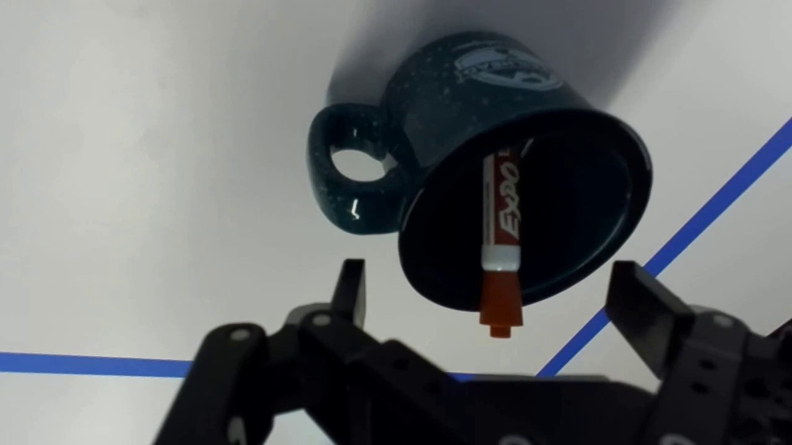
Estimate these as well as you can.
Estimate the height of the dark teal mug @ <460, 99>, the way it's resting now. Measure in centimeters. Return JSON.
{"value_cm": 8.8}
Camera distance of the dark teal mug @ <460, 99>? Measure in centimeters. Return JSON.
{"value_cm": 17.1}
